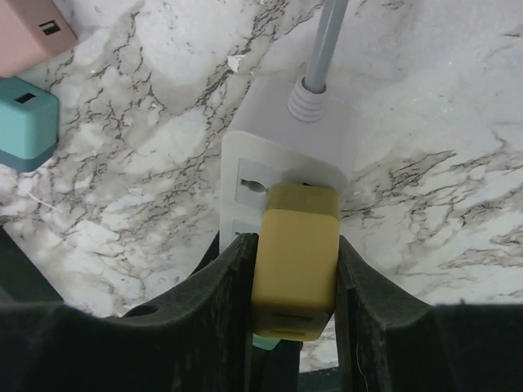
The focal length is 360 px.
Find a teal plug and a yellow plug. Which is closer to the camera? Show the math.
Teal plug: at (8, 109), depth ≈ 18.4 cm
Yellow plug: at (294, 281), depth ≈ 11.4 cm
Depths: 11.4 < 18.4
Closer: yellow plug
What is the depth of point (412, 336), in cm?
4.4
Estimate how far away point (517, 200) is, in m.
0.219
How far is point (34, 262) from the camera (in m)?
0.313
